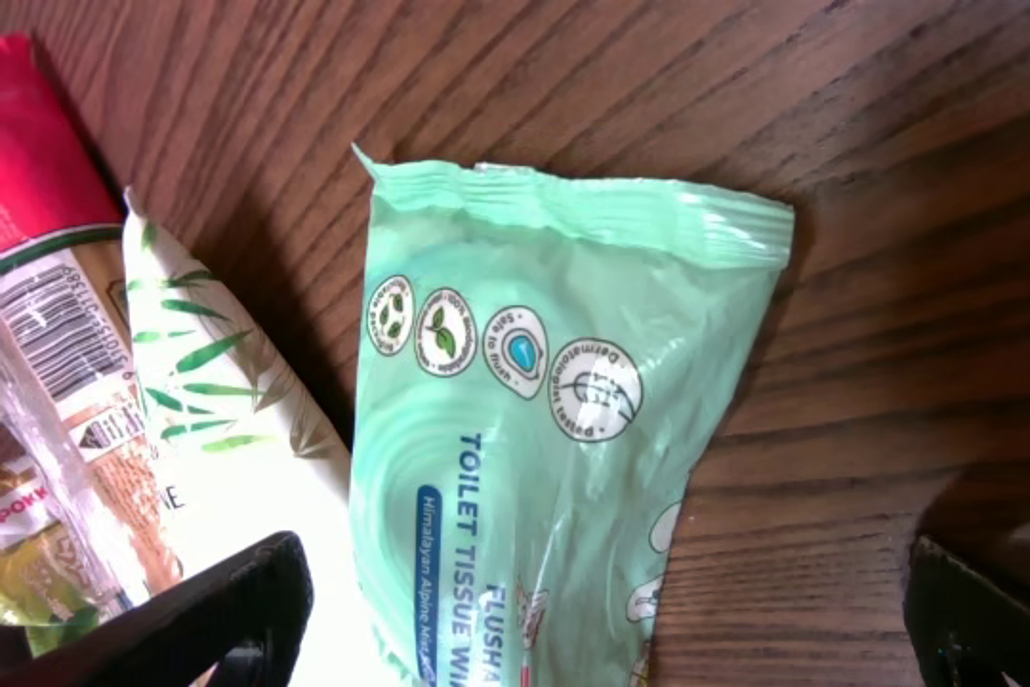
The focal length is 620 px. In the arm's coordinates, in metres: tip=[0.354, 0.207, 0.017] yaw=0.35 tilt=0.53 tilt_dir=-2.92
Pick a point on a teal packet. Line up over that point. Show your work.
Teal packet: pixel (565, 294)
Where the gripper would land: (619, 549)
Offset right in the picture ≈ -0.011 m
Offset up in the picture ≈ 0.040 m
Picture right, in the arm's axes = (cos(yaw), sin(yaw)) = (cos(0.35), sin(0.35)) = (0.939, 0.343)
Picture up, in the arm's axes = (-sin(yaw), cos(yaw)) = (-0.343, 0.939)
Move = offset right · picture right + offset up · picture up = -0.011 · (0.939, 0.343) + 0.040 · (-0.343, 0.939) = (-0.024, 0.034) m
New position = tip + move = (0.354, 0.207) + (-0.024, 0.034) = (0.330, 0.241) m
Length of the move = √((-0.024)² + 0.034²) = 0.042 m
Already lined up (within 0.02 m)? 0.042 ≥ 0.02, so no
